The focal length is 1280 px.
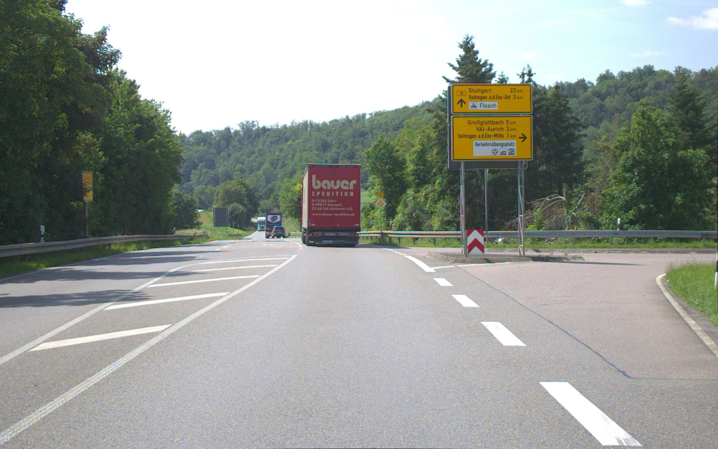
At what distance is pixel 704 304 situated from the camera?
21031 mm

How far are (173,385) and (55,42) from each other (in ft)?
107

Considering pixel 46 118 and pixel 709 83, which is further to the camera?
pixel 709 83

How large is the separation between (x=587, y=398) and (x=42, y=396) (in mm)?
4370

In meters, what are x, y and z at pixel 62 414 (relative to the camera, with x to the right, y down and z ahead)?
(-2.13, 1.40, 9.29)

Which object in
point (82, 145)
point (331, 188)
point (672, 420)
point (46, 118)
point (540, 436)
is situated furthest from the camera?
point (331, 188)

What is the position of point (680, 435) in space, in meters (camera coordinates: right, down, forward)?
(2.17, 1.43, 8.59)

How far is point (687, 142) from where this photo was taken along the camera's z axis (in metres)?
64.9

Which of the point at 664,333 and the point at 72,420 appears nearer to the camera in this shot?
the point at 72,420

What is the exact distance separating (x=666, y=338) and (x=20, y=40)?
101 feet

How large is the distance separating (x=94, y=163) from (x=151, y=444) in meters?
58.7

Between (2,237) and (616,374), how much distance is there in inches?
1148

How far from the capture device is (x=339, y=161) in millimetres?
60282

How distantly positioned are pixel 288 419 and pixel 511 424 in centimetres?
158

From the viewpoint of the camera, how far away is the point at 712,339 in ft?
50.2

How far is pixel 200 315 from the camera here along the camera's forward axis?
17680mm

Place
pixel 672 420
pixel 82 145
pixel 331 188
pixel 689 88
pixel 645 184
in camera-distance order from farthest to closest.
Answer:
pixel 689 88 > pixel 645 184 > pixel 331 188 > pixel 82 145 > pixel 672 420

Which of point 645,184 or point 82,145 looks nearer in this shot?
point 82,145

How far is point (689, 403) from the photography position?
10121 millimetres

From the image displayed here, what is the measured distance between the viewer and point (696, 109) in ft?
253

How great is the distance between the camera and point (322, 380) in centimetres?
1115

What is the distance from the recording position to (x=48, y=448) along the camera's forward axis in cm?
795

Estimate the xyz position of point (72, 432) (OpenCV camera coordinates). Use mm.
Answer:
(-1903, 1413, 8586)
